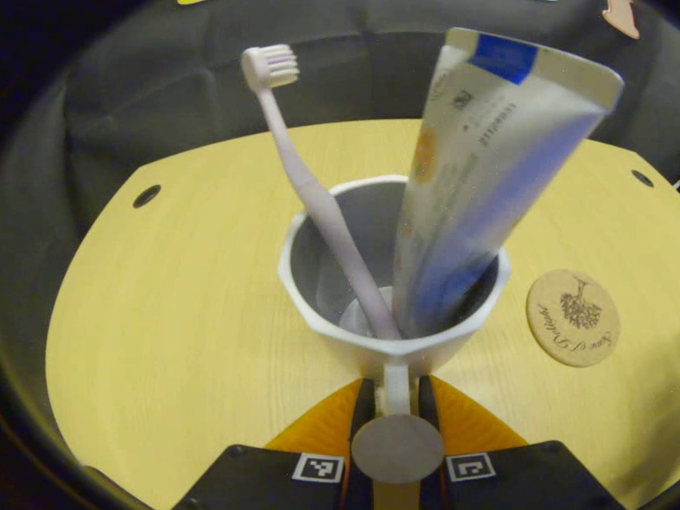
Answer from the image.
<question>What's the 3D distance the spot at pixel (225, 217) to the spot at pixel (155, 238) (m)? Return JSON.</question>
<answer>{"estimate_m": 0.110}</answer>
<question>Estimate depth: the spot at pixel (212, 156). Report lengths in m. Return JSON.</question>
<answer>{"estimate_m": 0.425}</answer>
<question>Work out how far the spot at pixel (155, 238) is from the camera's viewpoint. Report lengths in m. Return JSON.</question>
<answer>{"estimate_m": 0.297}</answer>
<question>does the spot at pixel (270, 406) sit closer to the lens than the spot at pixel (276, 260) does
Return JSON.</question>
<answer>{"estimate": true}</answer>
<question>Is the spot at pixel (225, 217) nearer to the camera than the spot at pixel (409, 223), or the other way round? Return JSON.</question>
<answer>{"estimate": "spot at pixel (409, 223)"}</answer>
